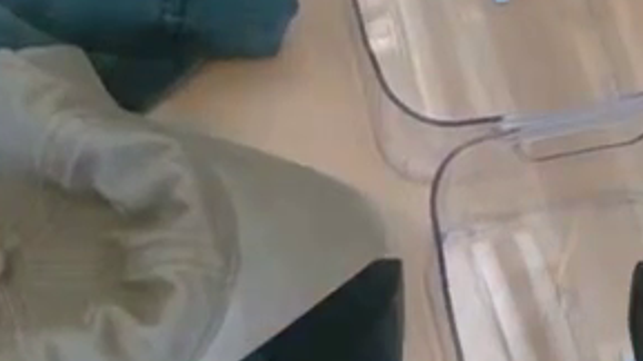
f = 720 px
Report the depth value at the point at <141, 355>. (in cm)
about 30.8 centimetres
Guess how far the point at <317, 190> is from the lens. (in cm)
about 39.4 centimetres
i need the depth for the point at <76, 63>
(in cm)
about 36.8 centimetres
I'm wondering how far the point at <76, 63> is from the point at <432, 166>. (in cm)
about 18.5 centimetres
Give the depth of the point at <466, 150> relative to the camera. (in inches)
about 15.8 inches
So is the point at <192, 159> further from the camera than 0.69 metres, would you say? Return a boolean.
false
